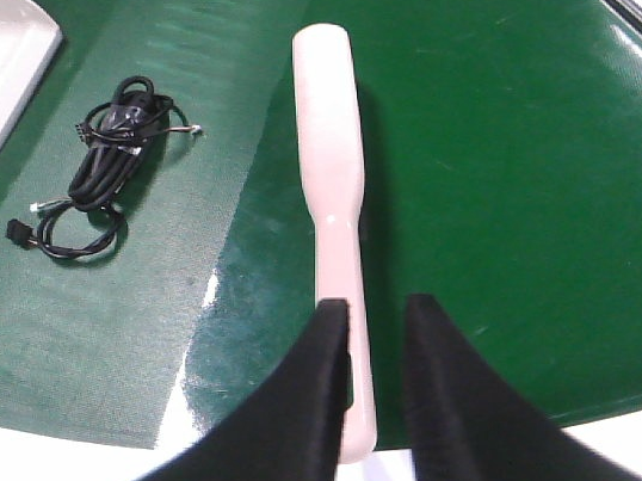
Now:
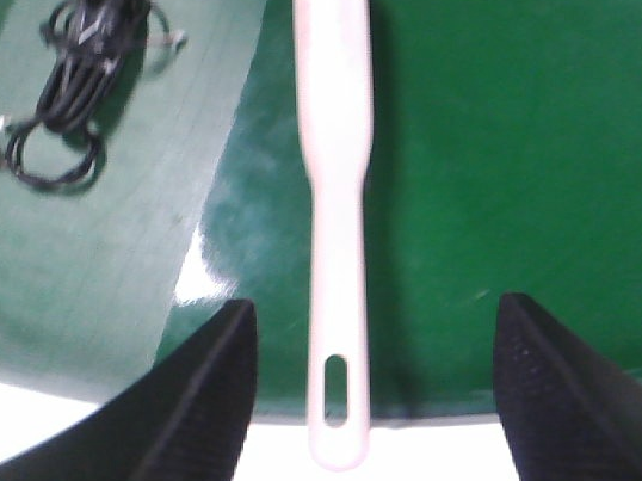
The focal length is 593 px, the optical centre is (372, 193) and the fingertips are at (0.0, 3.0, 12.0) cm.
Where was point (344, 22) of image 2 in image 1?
[336, 91]
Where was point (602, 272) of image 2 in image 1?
[592, 303]
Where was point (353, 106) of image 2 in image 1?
[347, 154]
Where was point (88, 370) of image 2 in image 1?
[102, 426]
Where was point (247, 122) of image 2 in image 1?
[255, 193]
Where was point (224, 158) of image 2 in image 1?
[234, 224]
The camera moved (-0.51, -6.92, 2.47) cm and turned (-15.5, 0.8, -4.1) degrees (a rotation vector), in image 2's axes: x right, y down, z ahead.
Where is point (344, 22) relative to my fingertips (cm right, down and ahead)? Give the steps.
Same point in image 1: (336, 91)
Lens distortion: small
Without the rotation = (336, 91) rotated by (15.5, -0.8, 4.1) degrees = (338, -90)
Disparity in y = -90 - 22 = -112 px
Pixels from centre = -90 - 193 = -283 px
Depth = (focal length · move down - pixels from centre · move ahead) / disparity = (593 · (-6.92) - (-283) · 2.47) / (-112) = (-4103.56 - (-699.01)) / (-112) = -3404.55 / (-112) = 30.4 cm
Right of the camera = (x - centre x) · depth / focal length = (344 - 372) · 30.4 / 593 = -1.4 cm
Down from the camera = (y - centre y) · depth / focal length = (22 - 193) · 30.4 / 593 = -8.8 cm
Offset = (right, down, depth) - fingertips = (-1.4, -8.8, 30.4) - (0.0, 3.0, 12.0) = (-1.4, -11.8, 18.4) cm
Is that point where the fingertips would close? no
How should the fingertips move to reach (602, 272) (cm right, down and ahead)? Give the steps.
Same point in image 1: (592, 303)
Lens distortion: small
Without the rotation = (592, 303) rotated by (15.5, -0.8, 4.1) degrees = (577, 156)
Disparity in y = 156 - 272 = -116 px
Pixels from centre = 156 - 193 = -37 px
Depth = (focal length · move down - pixels from centre · move ahead) / disparity = (593 · (-6.92) - (-37) · 2.47) / (-116) = (-4103.56 - (-91.39)) / (-116) = -4012.17 / (-116) = 34.6 cm
Right of the camera = (x - centre x) · depth / focal length = (602 - 372) · 34.6 / 593 = 13.4 cm
Down from the camera = (y - centre y) · depth / focal length = (272 - 193) · 34.6 / 593 = 4.6 cm
Offset = (right, down, depth) - fingertips = (13.4, 4.6, 34.6) - (0.0, 3.0, 12.0) = (13.4, 1.6, 22.6) cm
Is that point where the fingertips would close? no
